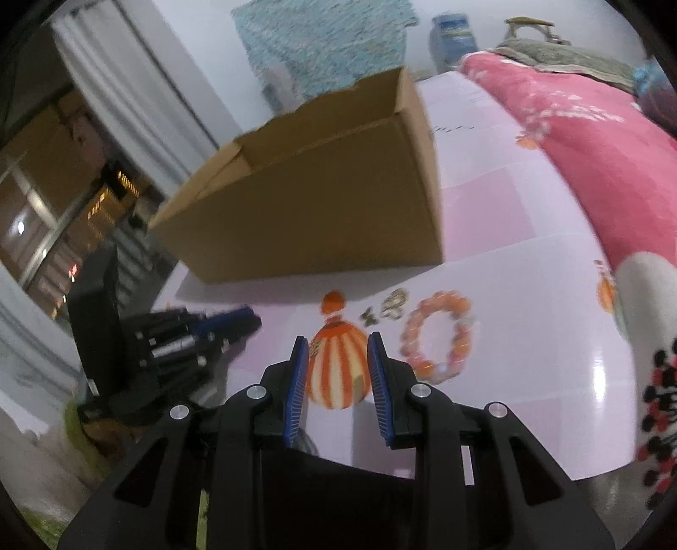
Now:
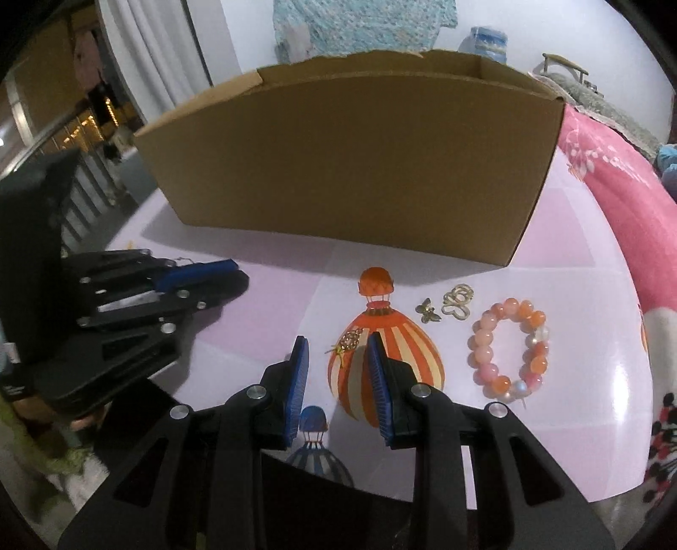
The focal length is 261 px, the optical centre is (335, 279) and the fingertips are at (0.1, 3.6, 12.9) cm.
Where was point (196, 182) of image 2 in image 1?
[204, 253]
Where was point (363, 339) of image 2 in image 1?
[321, 347]
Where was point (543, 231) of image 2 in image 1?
[481, 218]
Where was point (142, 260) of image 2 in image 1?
[181, 316]
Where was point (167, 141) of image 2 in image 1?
[177, 228]
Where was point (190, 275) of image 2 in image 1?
[217, 322]
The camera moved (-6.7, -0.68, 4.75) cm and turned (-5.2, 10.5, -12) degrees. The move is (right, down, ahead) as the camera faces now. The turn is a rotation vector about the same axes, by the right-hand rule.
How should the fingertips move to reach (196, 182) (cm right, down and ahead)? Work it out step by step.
Match in image 1: (204, 253)
Lens distortion: significant, but it mostly cancels in the depth
With the camera's turn undone = (204, 253) rotated by (5.2, -10.5, 12) degrees = (147, 188)
Disparity in x = 147 - 196 = -49 px
Pixels from centre = 147 - 335 = -188 px
Depth = (focal length * move right - pixels from centre * move ahead) / disparity = (261 * (-6.7) - (-188) * 4.75) / (-49) = (-1748.7 - (-893)) / (-49) = -855.7 / (-49) = 17.5 cm
Right of the camera ~ -11.0 cm
Down from the camera ~ -7.7 cm
Offset = (right, down, depth) - fingertips = (-11.0, -7.7, 17.5) - (0.1, 3.6, 12.9) = (-11.1, -11.3, 4.6) cm
If I closed now, would that point be between the fingertips? no
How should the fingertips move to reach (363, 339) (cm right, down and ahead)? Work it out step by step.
Match in image 1: (321, 347)
Lens distortion: small
With the camera's turn undone = (321, 347) rotated by (5.2, -10.5, 12) degrees = (261, 315)
Disparity in x = 261 - 363 = -102 px
Pixels from centre = 261 - 335 = -74 px
Depth = (focal length * move right - pixels from centre * move ahead) / disparity = (261 * (-6.7) - (-74) * 4.75) / (-102) = (-1748.7 - (-351.5)) / (-102) = -1397.2 / (-102) = 13.7 cm
Right of the camera = (x - centre x) * depth / focal length = (363 - 335) * 13.7 / 261 = 1.5 cm
Down from the camera = (y - centre y) * depth / focal length = (339 - 279) * 13.7 / 261 = 3.1 cm
Offset = (right, down, depth) - fingertips = (1.5, 3.1, 13.7) - (0.1, 3.6, 12.9) = (1.4, -0.5, 0.8) cm
If I closed now, would that point be between the fingertips? maybe
